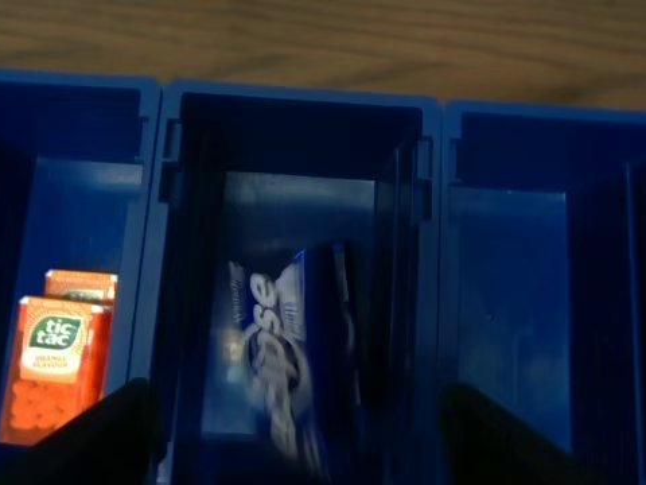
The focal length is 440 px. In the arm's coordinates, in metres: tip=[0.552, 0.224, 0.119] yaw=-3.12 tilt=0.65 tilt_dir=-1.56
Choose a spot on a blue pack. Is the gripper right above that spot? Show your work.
Blue pack: pixel (285, 342)
Going straight down, the gripper lands at: (305, 351)
Gap right in the image ~ -0.009 m
Gap up in the image ~ 0.003 m
Image right, in the arm's axes = (cos(yaw), sin(yaw)) = (cos(-3.12), sin(-3.12)) = (-1.000, -0.022)
Image up, in the arm's axes = (-sin(yaw), cos(yaw)) = (0.022, -1.000)
Move = gap right * image right + gap up * image up = -0.009 * (-1.000, -0.022) + 0.003 * (0.022, -1.000) = (0.009, -0.003) m
Target = tip + move = (0.552, 0.224) + (0.009, -0.003) = (0.561, 0.221) m
Length of the move = sqrt(0.009**2 + (-0.003)**2) = 0.009 m
Lined up (within 0.02 m)? 0.009 < 0.02, so yes
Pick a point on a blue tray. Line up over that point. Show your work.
Blue tray: pixel (300, 99)
Going straight down, the gripper lands at: (305, 351)
Gap right in the image ~ -0.004 m
Gap up in the image ~ 0.095 m
Image right, in the arm's axes = (cos(yaw), sin(yaw)) = (cos(-3.12), sin(-3.12)) = (-1.000, -0.022)
Image up, in the arm's axes = (-sin(yaw), cos(yaw)) = (0.022, -1.000)
Move = gap right * image right + gap up * image up = -0.004 * (-1.000, -0.022) + 0.095 * (0.022, -1.000) = (0.006, -0.095) m
Target = tip + move = (0.552, 0.224) + (0.006, -0.095) = (0.558, 0.129) m
Length of the move = sqrt(0.006**2 + (-0.095)**2) = 0.095 m
Lined up before moving (within 0.02 m)? 0.095 >= 0.02, so no
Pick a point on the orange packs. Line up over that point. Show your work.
Orange packs: pixel (58, 363)
Going straight down, the gripper lands at: (305, 351)
Gap right in the image ~ -0.109 m
Gap up in the image ~ -0.008 m
Image right, in the arm's axes = (cos(yaw), sin(yaw)) = (cos(-3.12), sin(-3.12)) = (-1.000, -0.022)
Image up, in the arm's axes = (-sin(yaw), cos(yaw)) = (0.022, -1.000)
Move = gap right * image right + gap up * image up = -0.109 * (-1.000, -0.022) + (-0.008) * (0.022, -1.000) = (0.109, 0.010) m
Target = tip + move = (0.552, 0.224) + (0.109, 0.010) = (0.661, 0.234) m
Length of the move = sqrt(0.109**2 + 0.010**2) = 0.109 m
Lined up before moving (within 0.02 m)? 0.109 >= 0.02, so no
